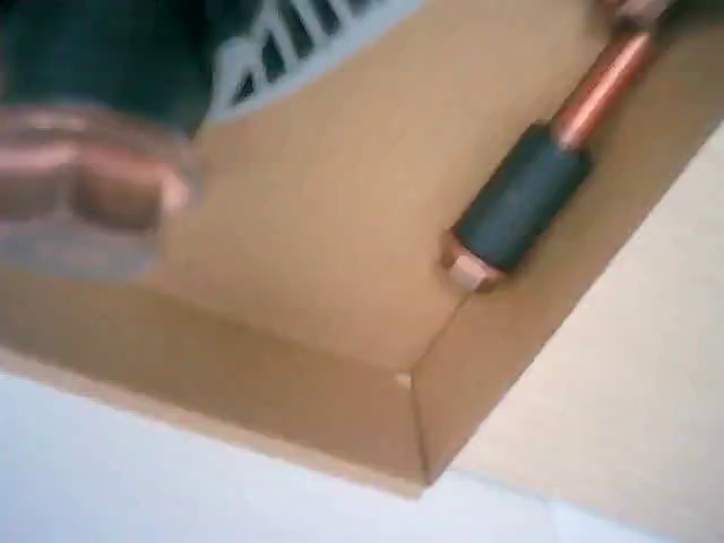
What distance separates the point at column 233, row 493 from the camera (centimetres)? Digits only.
25.2

